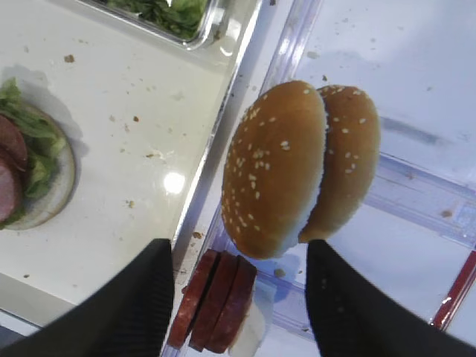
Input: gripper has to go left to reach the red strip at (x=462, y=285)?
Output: No.
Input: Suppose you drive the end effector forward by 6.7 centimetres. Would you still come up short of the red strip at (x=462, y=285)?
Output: Yes.
